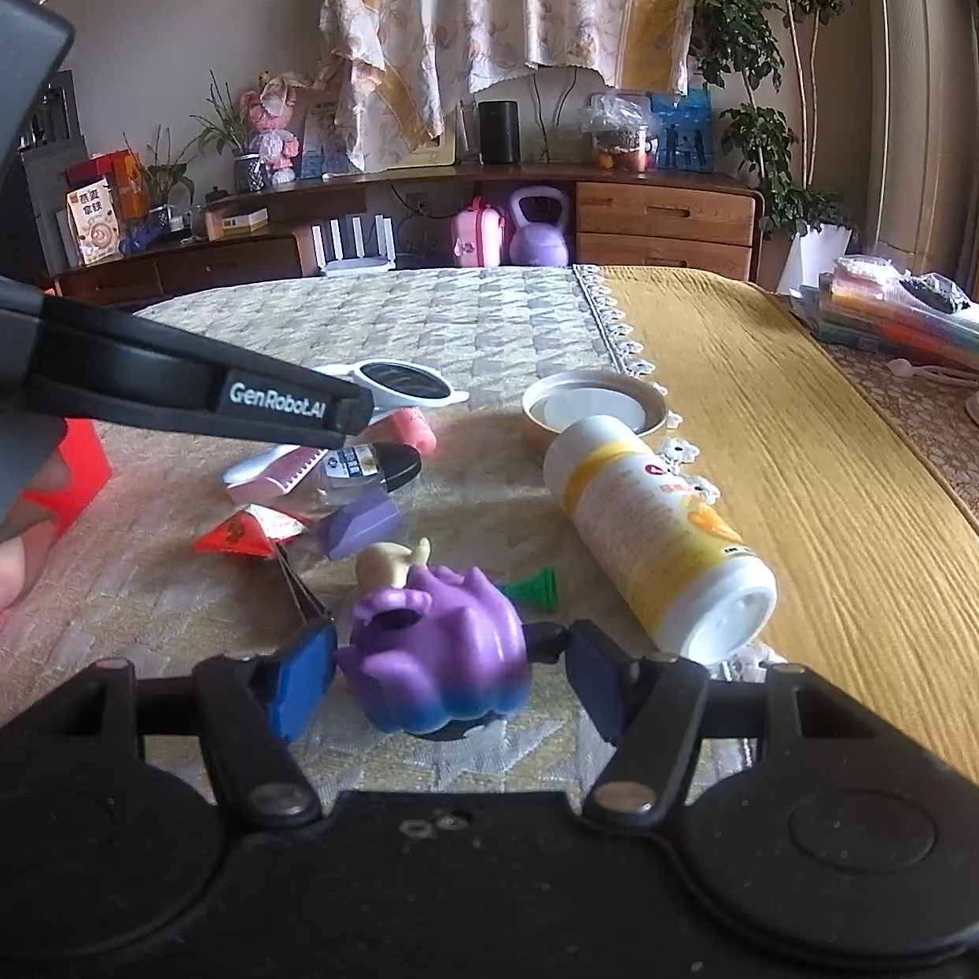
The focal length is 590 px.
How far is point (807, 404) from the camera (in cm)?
33.0
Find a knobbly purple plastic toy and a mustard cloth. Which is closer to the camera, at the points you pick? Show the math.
Knobbly purple plastic toy: pixel (437, 650), depth ≈ 12.4 cm
Mustard cloth: pixel (900, 604), depth ≈ 19.2 cm
Depths: 12.4 < 19.2
Closer: knobbly purple plastic toy
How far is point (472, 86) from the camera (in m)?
1.390
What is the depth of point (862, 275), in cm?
41.9
